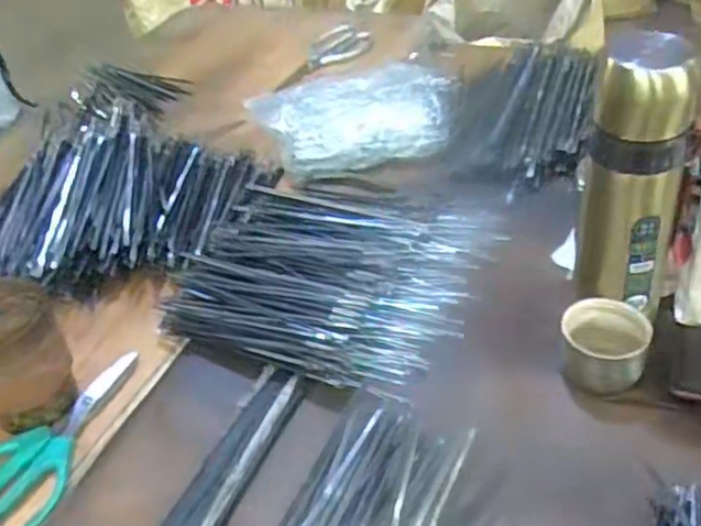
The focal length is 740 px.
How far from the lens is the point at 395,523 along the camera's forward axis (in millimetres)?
475

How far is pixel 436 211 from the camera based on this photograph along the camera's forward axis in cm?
71.0

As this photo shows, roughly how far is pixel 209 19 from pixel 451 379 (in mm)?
922

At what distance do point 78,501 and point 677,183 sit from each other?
19.04 inches

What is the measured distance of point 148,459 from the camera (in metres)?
0.563

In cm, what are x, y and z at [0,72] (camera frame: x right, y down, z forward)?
(-116.6, -63.6, 245.9)

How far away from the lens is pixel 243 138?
96.7 cm

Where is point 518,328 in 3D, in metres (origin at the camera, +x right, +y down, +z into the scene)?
(0.139, 0.054, 0.608)

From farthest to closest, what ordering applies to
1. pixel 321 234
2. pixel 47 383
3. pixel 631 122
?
pixel 321 234, pixel 47 383, pixel 631 122

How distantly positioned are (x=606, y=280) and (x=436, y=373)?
5.76 inches

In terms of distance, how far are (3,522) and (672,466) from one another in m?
0.477

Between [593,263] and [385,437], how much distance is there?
0.200 metres

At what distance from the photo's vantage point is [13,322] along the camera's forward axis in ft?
1.808

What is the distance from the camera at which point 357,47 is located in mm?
1086

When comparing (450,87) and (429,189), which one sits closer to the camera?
(429,189)

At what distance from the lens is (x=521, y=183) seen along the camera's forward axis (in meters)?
0.743

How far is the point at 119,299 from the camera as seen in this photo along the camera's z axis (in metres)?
0.727

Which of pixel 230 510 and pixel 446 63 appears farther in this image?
pixel 446 63

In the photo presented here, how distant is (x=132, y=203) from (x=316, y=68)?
0.421 meters

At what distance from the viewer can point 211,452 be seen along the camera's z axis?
0.550m

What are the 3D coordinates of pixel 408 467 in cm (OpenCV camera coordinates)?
(4.0, 13.9, 50.1)

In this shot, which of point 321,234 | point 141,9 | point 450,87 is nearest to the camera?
point 321,234

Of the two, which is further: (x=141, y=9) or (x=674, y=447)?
(x=141, y=9)
